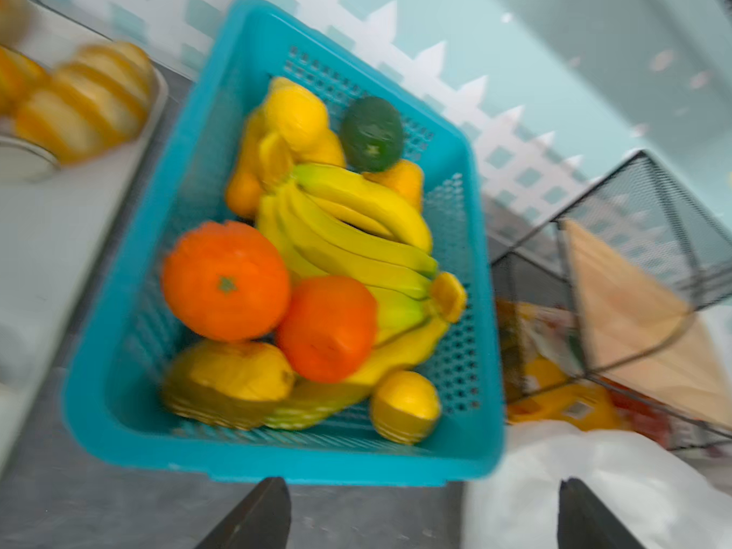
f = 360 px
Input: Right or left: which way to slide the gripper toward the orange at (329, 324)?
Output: left
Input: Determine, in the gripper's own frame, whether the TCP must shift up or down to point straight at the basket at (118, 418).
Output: down
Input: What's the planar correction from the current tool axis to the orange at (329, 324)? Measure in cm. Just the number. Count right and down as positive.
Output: (-5.8, 3.7)
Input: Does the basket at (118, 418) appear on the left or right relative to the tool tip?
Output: left
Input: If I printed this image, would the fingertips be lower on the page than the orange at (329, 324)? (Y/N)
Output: Y
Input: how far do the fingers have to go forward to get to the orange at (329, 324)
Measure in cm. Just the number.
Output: 14.7
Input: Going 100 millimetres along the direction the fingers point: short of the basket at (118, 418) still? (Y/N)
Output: N
